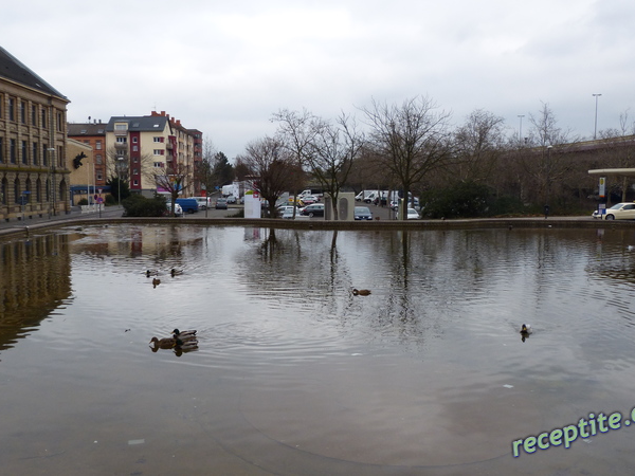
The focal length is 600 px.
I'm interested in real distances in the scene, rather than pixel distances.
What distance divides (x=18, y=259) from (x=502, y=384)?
19.5 metres

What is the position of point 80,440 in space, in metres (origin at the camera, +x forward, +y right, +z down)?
(6.85, -2.77, 2.37)

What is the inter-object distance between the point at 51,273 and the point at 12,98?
119ft

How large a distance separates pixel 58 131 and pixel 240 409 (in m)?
57.4

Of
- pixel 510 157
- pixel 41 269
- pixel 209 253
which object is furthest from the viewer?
pixel 510 157

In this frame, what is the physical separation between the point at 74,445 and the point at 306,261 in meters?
15.4

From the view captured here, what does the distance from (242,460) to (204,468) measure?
0.43m

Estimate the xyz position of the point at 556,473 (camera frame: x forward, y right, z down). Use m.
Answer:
(6.46, 2.49, 2.47)

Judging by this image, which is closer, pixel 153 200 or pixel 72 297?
pixel 72 297

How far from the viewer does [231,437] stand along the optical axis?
7077 mm

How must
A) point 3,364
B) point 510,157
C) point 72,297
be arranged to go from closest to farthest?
point 3,364, point 72,297, point 510,157

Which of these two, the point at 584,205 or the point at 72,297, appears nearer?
the point at 72,297

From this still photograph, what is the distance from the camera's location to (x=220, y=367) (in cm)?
955

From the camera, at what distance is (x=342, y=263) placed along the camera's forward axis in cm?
2126

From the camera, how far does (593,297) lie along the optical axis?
15.3m

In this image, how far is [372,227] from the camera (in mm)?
36323

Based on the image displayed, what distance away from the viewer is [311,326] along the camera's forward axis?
12.2 m

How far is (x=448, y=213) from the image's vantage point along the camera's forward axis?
45.9 meters

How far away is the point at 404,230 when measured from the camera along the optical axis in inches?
1430

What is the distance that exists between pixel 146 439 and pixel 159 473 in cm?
81

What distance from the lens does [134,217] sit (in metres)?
44.7

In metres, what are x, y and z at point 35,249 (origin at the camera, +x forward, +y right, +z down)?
(25.92, -12.54, 0.49)
